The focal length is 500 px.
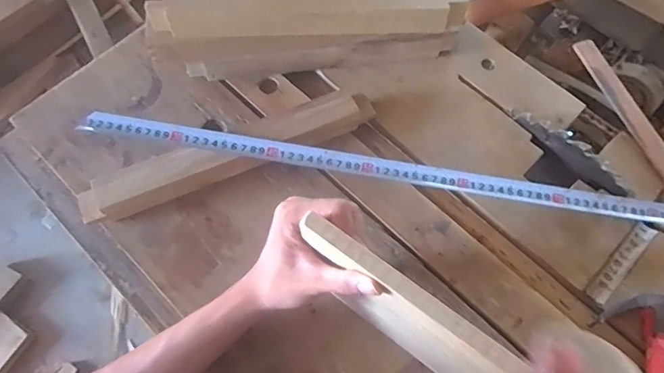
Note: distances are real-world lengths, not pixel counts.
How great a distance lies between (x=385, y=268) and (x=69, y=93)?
0.44m

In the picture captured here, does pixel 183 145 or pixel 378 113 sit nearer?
pixel 183 145

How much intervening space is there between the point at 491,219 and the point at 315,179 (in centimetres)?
19.5

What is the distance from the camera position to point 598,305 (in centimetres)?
49.6

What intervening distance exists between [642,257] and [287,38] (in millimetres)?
436

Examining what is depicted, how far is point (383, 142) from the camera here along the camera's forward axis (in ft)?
1.90

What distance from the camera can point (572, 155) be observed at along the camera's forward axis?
0.54 m

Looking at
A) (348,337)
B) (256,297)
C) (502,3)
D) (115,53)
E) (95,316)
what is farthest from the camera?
(95,316)

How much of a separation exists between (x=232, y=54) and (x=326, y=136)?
140mm

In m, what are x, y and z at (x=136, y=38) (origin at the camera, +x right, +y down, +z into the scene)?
(-0.241, -0.183, 0.620)

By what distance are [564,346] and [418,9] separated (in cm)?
35.2

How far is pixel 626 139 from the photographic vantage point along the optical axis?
1.876ft

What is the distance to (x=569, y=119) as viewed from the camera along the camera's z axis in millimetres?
576

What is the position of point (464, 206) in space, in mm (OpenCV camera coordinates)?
(144, 22, 545)

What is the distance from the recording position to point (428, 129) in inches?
22.69

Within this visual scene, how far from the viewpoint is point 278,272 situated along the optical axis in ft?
1.30

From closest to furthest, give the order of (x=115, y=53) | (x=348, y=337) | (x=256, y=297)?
(x=256, y=297), (x=348, y=337), (x=115, y=53)

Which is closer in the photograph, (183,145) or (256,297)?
(256,297)

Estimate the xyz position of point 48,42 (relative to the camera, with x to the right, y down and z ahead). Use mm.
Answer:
(-884, -450, 1562)

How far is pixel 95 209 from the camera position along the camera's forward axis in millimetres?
496

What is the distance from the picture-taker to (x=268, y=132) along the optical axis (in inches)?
20.99

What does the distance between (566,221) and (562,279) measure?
2.43 inches
